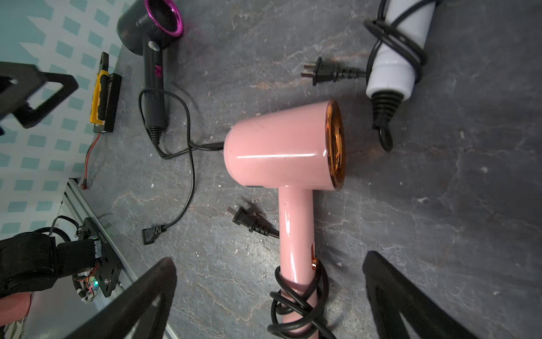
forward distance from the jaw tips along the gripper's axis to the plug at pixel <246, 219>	11.6 centimetres.
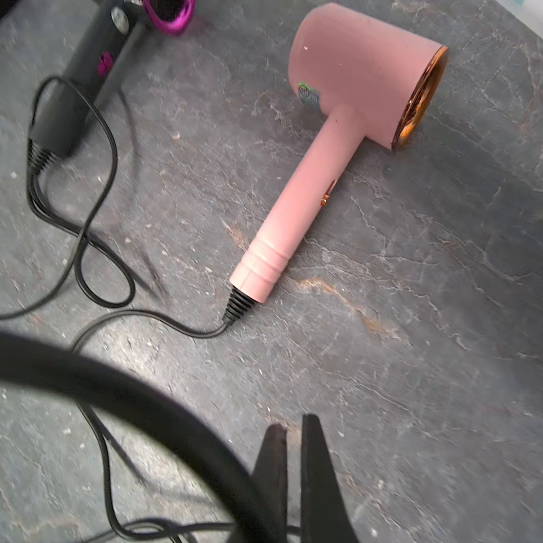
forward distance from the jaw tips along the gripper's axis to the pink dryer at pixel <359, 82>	21.2 centimetres.
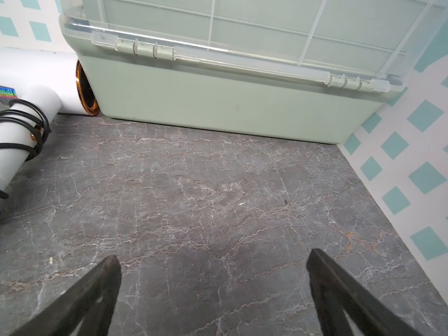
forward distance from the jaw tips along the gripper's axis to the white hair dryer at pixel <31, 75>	18.0 centimetres.
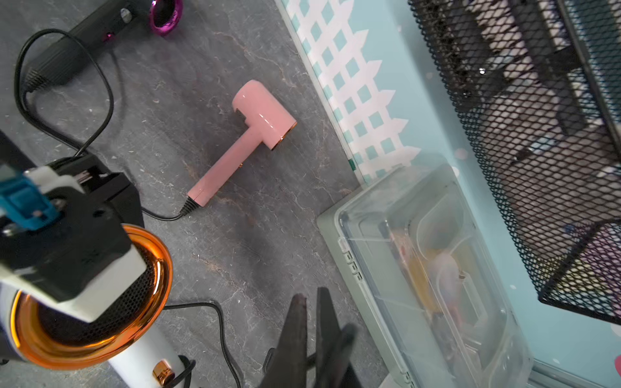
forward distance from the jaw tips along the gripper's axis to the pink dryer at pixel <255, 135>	34.5 centimetres.
